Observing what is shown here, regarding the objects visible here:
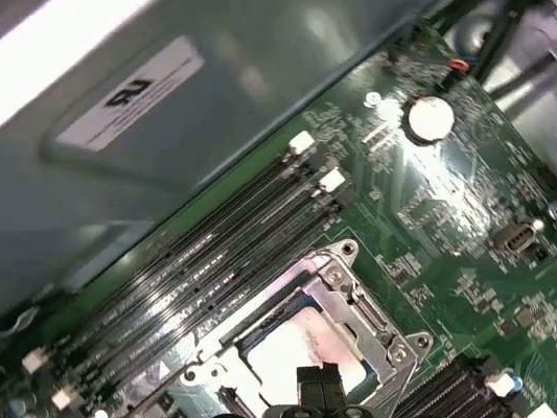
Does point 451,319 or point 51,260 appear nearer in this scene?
point 51,260

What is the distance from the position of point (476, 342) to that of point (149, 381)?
15.4cm

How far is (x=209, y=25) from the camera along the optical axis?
0.080m

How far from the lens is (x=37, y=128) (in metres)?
0.071

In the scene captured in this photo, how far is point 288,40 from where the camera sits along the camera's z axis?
0.376 ft

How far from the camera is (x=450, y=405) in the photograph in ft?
0.604

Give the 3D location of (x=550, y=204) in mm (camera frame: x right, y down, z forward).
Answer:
(127, -2, 188)

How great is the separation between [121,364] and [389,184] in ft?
0.490

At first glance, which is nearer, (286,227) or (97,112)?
(97,112)

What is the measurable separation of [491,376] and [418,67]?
0.468ft

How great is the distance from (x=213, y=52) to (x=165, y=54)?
0.015m

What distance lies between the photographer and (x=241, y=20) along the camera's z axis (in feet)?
0.287

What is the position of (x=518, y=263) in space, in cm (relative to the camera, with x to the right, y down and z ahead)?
(11.3, 2.6, 18.8)

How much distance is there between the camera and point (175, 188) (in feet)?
0.536

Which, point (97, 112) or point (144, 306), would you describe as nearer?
point (97, 112)

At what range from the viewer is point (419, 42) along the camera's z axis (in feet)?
0.625

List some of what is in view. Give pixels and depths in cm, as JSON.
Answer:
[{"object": "motherboard", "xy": [464, 228], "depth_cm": 18.9}, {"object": "cpu", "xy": [292, 347], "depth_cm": 18.3}]

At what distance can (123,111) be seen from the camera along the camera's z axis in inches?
3.33
